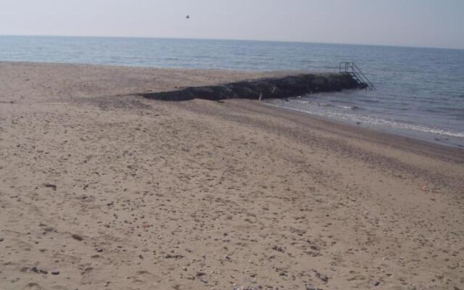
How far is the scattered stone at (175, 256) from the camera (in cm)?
566.4
